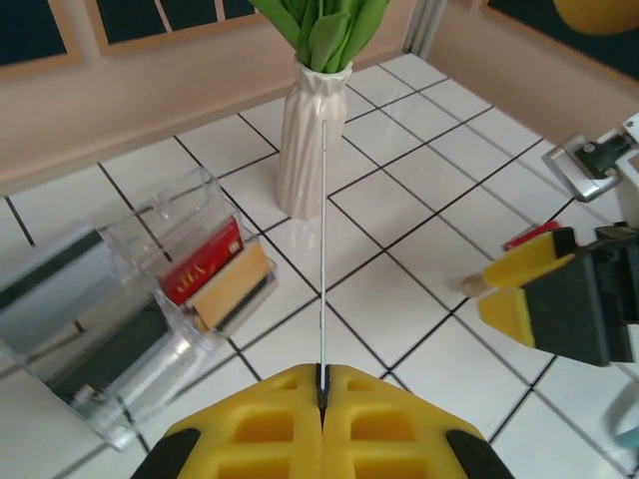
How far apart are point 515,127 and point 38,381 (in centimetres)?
72.0

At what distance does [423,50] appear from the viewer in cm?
78.8

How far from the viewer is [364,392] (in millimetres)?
76

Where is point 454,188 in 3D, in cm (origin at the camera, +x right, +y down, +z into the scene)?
(18.8, -7.3, 53.9)

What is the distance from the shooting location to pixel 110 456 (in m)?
0.30

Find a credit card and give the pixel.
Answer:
(324, 249)

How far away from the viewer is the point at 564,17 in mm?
605

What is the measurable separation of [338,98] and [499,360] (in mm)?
298

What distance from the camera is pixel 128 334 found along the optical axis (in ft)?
0.95

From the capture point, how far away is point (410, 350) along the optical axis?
385mm

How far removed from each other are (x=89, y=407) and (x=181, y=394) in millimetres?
71

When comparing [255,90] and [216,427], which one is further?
[255,90]

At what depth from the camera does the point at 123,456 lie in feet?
0.98

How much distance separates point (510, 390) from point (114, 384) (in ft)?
1.14

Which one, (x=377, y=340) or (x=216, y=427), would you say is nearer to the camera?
(x=216, y=427)

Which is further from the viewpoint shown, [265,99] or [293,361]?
[265,99]

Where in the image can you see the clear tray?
[151,299]

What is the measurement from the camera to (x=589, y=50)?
0.60 meters

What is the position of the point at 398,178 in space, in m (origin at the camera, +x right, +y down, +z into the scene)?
(0.110, -0.086, 0.534)
